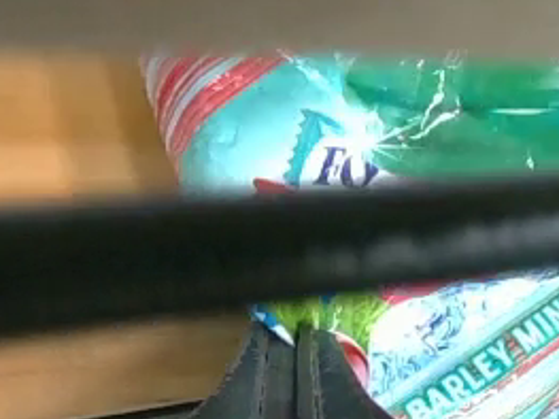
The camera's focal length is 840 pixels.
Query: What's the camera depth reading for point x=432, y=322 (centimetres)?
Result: 15.3
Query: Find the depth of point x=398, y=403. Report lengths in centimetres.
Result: 14.9
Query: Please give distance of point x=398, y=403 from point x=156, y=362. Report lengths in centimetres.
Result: 4.8
